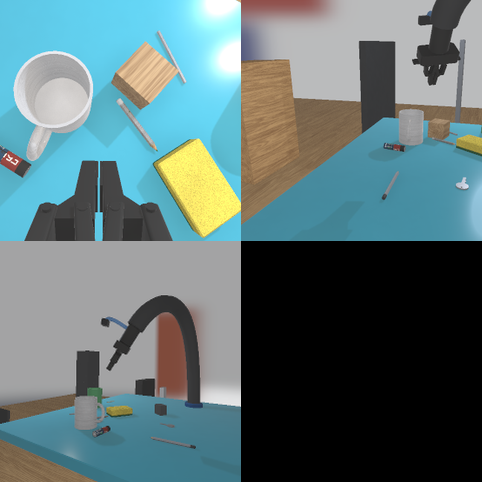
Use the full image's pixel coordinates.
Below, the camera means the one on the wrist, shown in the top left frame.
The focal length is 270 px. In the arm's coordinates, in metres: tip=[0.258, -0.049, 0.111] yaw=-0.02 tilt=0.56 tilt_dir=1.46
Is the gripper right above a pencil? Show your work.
Pencil: pixel (136, 124)
Spot straight below the gripper: (90, 158)
Error right in the image ≈ 0.060 m
Error up in the image ≈ 0.044 m
Image right, in the arm's axes = (cos(yaw), sin(yaw)) = (cos(-0.02), sin(-0.02)) = (1.000, -0.020)
Image up, in the arm's axes = (-sin(yaw), cos(yaw)) = (0.020, 1.000)
Move = error right × image right + error up × image up = 0.060 × (1.000, -0.020) + 0.044 × (0.020, 1.000) = (0.061, 0.043) m
New position = tip + move = (0.258, -0.049) + (0.061, 0.043) = (0.319, -0.006) m
Length of the move = √(0.061² + 0.043²) = 0.075 m
Lined up (within 0.02 m)? 0.075 ≥ 0.02, so no
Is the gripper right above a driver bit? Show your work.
Driver bit: pixel (171, 56)
Spot straight below the gripper: (90, 158)
Error right in the image ≈ 0.112 m
Error up in the image ≈ 0.138 m
Image right, in the arm's axes = (cos(yaw), sin(yaw)) = (cos(-0.02), sin(-0.02)) = (1.000, -0.020)
Image up, in the arm's axes = (-sin(yaw), cos(yaw)) = (0.020, 1.000)
Move = error right × image right + error up × image up = 0.112 × (1.000, -0.020) + 0.138 × (0.020, 1.000) = (0.115, 0.136) m
New position = tip + move = (0.258, -0.049) + (0.115, 0.136) = (0.373, 0.087) m
Length of the move = √(0.115² + 0.136²) = 0.178 m
Lined up (within 0.02 m)? 0.178 ≥ 0.02, so no
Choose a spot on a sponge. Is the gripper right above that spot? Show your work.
Sponge: pixel (197, 187)
Spot straight below the gripper: (90, 158)
Error right in the image ≈ 0.127 m
Error up in the image ≈ -0.032 m
Image right, in the arm's axes = (cos(yaw), sin(yaw)) = (cos(-0.02), sin(-0.02)) = (1.000, -0.020)
Image up, in the arm's axes = (-sin(yaw), cos(yaw)) = (0.020, 1.000)
Move = error right × image right + error up × image up = 0.127 × (1.000, -0.020) + (-0.032) × (0.020, 1.000) = (0.126, -0.035) m
New position = tip + move = (0.258, -0.049) + (0.126, -0.035) = (0.384, -0.084) m
Length of the move = √(0.126² + (-0.035)²) = 0.131 m
Lined up (within 0.02 m)? 0.131 ≥ 0.02, so no
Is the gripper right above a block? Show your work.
Block: pixel (144, 76)
Spot straight below the gripper: (90, 158)
Error right in the image ≈ 0.060 m
Error up in the image ≈ 0.096 m
Image right, in the arm's axes = (cos(yaw), sin(yaw)) = (cos(-0.02), sin(-0.02)) = (1.000, -0.020)
Image up, in the arm's axes = (-sin(yaw), cos(yaw)) = (0.020, 1.000)
Move = error right × image right + error up × image up = 0.060 × (1.000, -0.020) + 0.096 × (0.020, 1.000) = (0.062, 0.095) m
New position = tip + move = (0.258, -0.049) + (0.062, 0.095) = (0.320, 0.046) m
Length of the move = √(0.062² + 0.095²) = 0.113 m
Lined up (within 0.02 m)? 0.113 ≥ 0.02, so no
